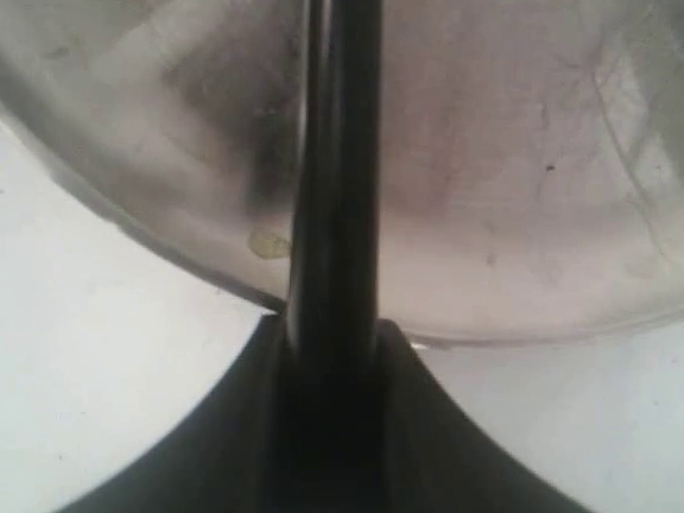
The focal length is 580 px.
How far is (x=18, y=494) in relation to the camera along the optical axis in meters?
0.143

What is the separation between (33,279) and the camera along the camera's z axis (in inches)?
5.23

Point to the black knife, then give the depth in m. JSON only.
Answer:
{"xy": [339, 153], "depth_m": 0.098}

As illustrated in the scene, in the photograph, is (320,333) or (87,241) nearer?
(320,333)

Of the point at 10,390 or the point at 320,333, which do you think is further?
the point at 10,390

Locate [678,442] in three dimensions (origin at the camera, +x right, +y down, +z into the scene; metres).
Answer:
(0.093, 0.051, 0.166)

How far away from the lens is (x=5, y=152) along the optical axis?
12.6 centimetres

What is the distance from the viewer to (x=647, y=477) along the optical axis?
6.59 inches

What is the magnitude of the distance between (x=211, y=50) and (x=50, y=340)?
7.6 cm

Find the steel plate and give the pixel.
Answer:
[529, 213]

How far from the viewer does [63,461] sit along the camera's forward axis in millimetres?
143

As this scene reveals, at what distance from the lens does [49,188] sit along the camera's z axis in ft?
0.423

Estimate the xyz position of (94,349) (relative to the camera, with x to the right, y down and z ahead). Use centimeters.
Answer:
(-5.8, 2.2, 13.8)

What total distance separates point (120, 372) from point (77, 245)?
32 mm

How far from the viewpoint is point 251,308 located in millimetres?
141

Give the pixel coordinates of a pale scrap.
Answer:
(270,246)

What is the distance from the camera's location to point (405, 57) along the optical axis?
126 mm

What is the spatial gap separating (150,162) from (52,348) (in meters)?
0.051

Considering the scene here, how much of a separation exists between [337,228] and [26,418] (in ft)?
0.309
